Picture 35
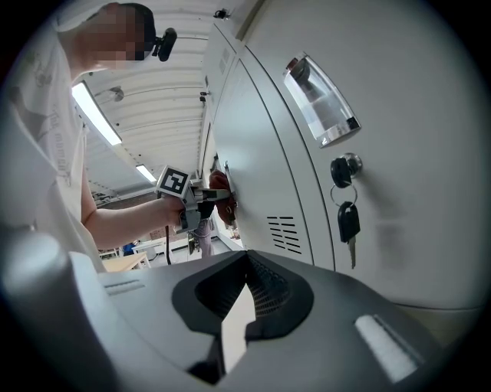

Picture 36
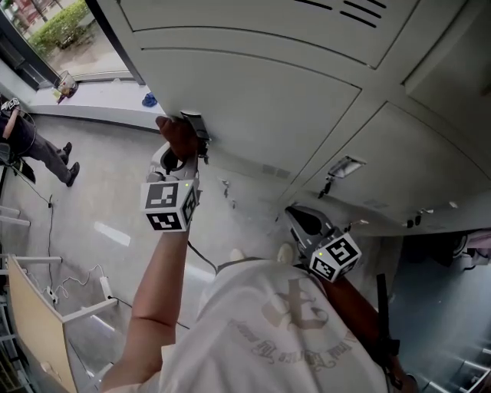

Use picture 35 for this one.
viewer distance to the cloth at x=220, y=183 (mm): 329
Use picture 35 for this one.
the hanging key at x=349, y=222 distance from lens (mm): 61
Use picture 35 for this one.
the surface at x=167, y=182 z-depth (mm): 231
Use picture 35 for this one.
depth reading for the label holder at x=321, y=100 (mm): 79
